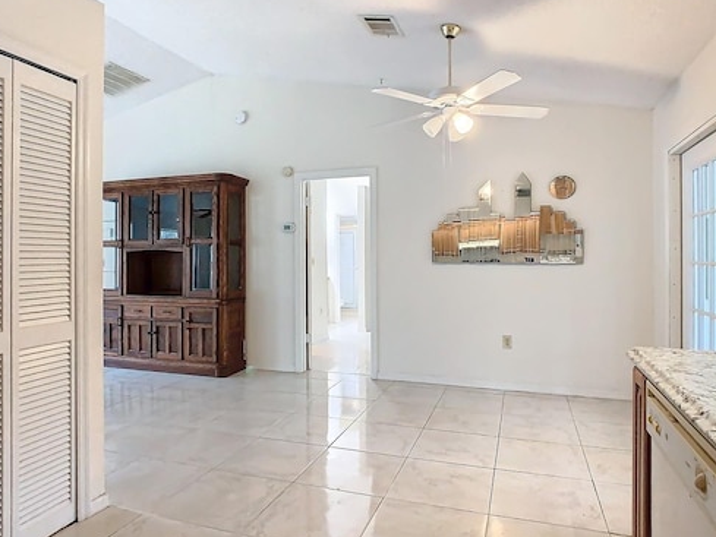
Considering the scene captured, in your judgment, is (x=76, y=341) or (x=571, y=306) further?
(x=571, y=306)

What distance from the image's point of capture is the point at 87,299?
88.6 inches

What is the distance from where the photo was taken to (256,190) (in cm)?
508

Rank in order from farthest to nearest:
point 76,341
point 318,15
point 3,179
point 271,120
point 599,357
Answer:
point 271,120
point 599,357
point 318,15
point 76,341
point 3,179

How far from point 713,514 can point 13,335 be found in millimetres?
2268

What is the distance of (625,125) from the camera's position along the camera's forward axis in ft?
13.2

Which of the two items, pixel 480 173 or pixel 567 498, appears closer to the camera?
pixel 567 498

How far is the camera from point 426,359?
4566 millimetres

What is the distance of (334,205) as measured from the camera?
946 cm

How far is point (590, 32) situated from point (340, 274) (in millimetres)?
8153

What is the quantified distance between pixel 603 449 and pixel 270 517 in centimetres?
206

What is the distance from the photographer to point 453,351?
14.7 ft

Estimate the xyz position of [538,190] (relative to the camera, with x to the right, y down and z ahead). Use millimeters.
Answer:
(1535, -665, 4223)

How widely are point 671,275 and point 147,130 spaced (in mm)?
5234

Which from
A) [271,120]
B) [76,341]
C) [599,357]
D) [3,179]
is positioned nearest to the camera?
[3,179]

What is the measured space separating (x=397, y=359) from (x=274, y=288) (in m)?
1.44

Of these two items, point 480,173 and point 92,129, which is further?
point 480,173

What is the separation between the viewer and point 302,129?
16.0 ft

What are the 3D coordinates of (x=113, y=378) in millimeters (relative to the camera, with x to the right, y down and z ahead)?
(-2405, 1076, 4845)

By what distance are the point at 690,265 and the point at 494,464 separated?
6.25ft

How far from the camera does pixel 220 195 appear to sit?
477 cm

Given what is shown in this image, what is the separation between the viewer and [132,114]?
18.2 feet

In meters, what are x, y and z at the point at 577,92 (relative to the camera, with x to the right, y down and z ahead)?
(1.66, -1.33, 3.74)
